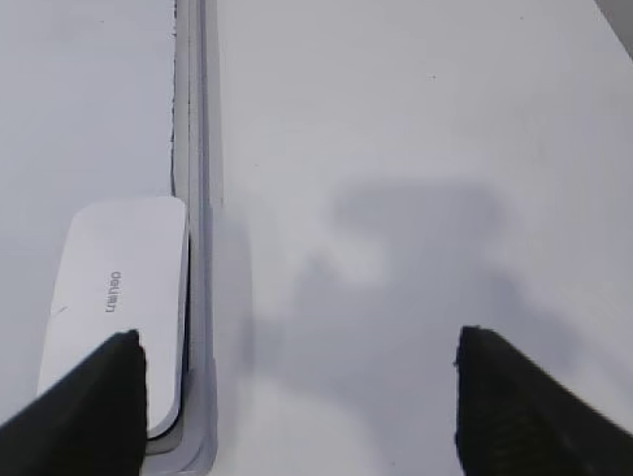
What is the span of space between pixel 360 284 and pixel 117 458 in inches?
9.08

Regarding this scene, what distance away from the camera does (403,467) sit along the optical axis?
0.273 meters

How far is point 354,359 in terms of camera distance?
301 millimetres

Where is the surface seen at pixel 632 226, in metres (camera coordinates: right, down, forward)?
(0.170, -0.006, 0.350)

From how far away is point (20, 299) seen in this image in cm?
32.0

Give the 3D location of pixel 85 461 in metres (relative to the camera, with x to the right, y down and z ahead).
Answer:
(-0.032, 0.031, 0.089)

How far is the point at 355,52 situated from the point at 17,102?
227 millimetres

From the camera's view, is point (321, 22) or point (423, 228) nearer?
point (423, 228)

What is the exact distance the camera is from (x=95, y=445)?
0.304 feet

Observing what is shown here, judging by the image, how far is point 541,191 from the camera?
0.365 m

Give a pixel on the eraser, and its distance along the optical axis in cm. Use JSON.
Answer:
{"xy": [117, 306], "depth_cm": 29.0}

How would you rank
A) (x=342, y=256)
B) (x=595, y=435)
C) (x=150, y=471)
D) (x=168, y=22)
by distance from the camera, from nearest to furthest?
(x=595, y=435), (x=150, y=471), (x=342, y=256), (x=168, y=22)

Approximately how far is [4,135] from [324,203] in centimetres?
20.7

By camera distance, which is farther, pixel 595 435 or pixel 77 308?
pixel 77 308

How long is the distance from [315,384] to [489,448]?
0.646ft

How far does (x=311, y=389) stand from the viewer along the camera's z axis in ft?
0.960

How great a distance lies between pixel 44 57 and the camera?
17.42 inches

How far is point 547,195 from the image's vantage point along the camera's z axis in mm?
363
